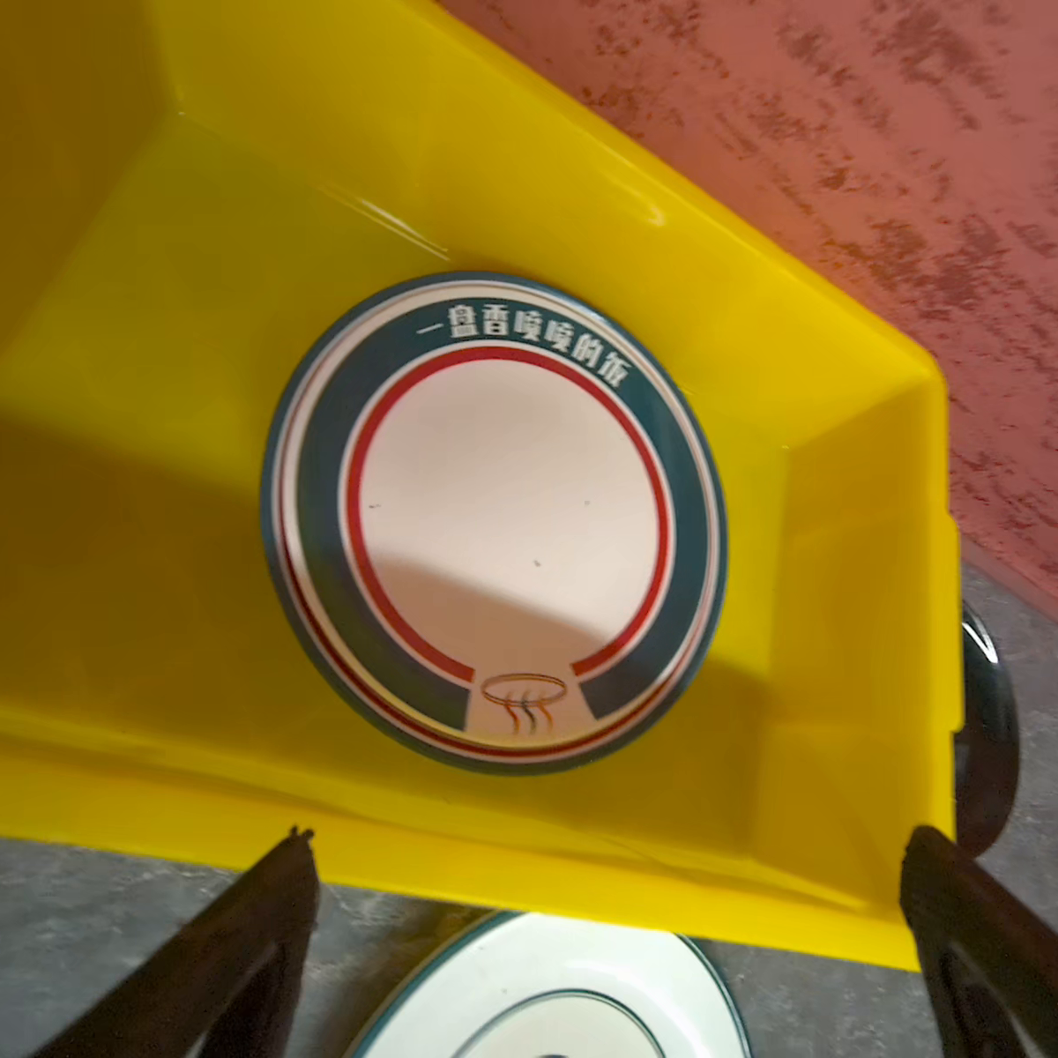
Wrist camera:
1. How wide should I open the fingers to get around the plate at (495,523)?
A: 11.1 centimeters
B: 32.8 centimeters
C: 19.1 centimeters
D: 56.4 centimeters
C
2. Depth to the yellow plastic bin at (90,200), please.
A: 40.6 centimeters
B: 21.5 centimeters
B
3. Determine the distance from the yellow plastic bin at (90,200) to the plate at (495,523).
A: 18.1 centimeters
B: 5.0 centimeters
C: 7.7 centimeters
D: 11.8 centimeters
A
